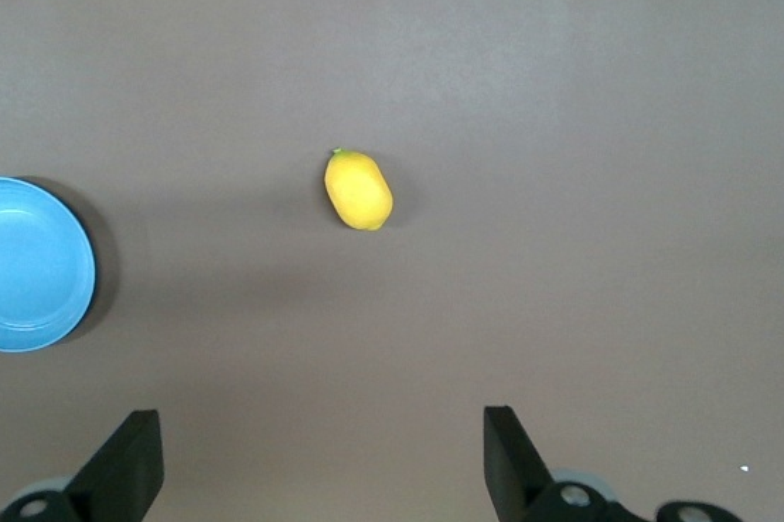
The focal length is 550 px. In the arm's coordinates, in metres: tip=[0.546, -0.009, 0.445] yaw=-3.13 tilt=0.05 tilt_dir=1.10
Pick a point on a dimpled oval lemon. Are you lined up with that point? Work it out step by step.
Dimpled oval lemon: pixel (361, 198)
Where the gripper would land: (354, 212)
Offset right in the image ≈ 0.007 m
Offset up in the image ≈ 0.015 m
Image right, in the arm's axes = (cos(yaw), sin(yaw)) = (cos(-3.13), sin(-3.13)) = (-1.000, -0.012)
Image up, in the arm's axes = (-sin(yaw), cos(yaw)) = (0.012, -1.000)
Move = offset right × image right + offset up × image up = 0.007 × (-1.000, -0.012) + 0.015 × (0.012, -1.000) = (-0.007, -0.015) m
Target = tip + move = (0.546, -0.009) + (-0.007, -0.015) = (0.539, -0.024) m
Length of the move = √((-0.007)² + (-0.015)²) = 0.017 m
Lined up (within 0.02 m)? 0.017 < 0.02, so yes
